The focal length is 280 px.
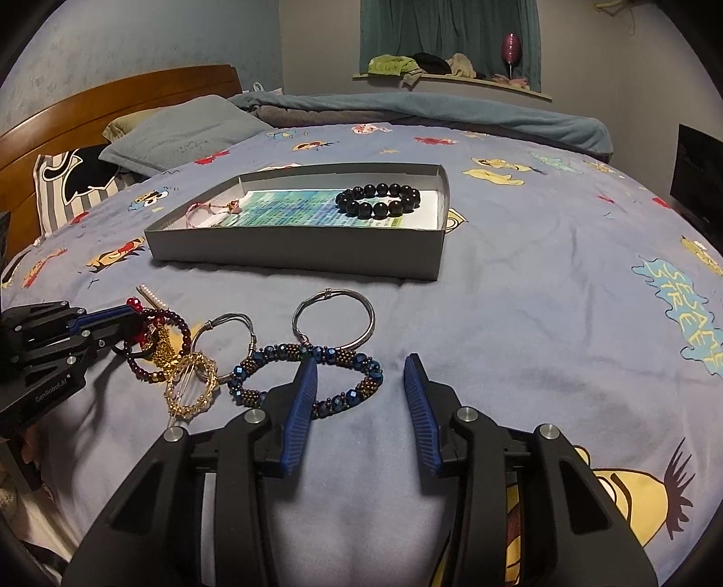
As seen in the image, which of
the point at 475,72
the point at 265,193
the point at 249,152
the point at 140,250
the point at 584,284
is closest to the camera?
the point at 584,284

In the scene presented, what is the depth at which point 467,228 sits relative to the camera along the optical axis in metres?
0.23

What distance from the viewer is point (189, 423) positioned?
0.11 meters

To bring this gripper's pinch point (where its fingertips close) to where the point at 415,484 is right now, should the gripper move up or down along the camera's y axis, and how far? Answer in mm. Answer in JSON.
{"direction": "down", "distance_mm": 30}

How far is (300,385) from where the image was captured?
3.72 inches

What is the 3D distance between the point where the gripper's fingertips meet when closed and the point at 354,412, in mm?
25

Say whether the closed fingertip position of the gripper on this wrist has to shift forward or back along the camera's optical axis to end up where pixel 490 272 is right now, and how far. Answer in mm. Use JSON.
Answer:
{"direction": "forward", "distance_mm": 45}

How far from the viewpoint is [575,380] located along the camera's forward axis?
0.317 ft

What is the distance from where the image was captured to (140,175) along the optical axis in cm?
62.8

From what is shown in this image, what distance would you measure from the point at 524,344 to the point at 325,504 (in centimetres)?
11.7

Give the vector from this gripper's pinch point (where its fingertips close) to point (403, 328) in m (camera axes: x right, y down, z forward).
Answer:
(0.022, -0.020, 0.013)

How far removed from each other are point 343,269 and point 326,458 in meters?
0.12

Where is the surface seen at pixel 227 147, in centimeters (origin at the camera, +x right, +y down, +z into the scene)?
(-45.7, -52.1, 79.5)

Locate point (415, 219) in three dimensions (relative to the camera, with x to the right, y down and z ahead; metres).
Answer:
(0.054, -0.071, 0.248)

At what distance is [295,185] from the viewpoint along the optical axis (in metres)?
0.35

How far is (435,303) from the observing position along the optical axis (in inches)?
6.07

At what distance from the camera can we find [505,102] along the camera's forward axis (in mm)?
1547

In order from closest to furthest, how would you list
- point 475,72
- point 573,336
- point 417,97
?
point 573,336, point 417,97, point 475,72

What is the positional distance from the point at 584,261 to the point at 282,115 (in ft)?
4.31

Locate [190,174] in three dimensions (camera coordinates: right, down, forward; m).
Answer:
(-0.409, -0.300, 0.545)

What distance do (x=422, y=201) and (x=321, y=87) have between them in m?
2.33

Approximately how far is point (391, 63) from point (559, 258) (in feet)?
7.42

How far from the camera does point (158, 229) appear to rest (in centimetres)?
24.7

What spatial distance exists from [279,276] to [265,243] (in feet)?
0.09

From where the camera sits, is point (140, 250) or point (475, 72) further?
point (475, 72)

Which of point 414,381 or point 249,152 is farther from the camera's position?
point 249,152

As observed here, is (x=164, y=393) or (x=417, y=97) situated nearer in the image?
(x=164, y=393)
